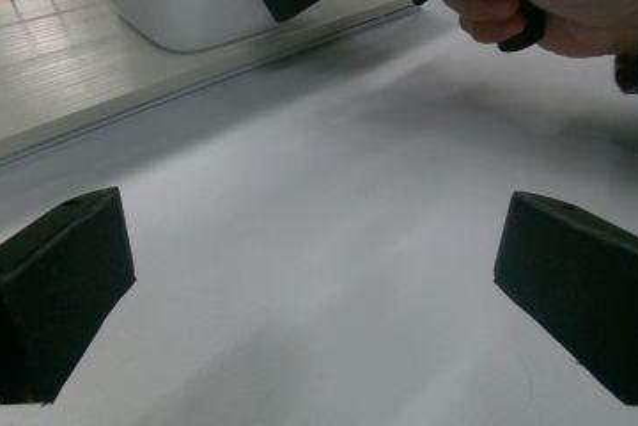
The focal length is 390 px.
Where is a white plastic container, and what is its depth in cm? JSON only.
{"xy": [188, 25], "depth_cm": 22.6}
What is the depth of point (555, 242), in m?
0.078
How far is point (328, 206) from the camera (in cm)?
19.0
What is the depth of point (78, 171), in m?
0.195
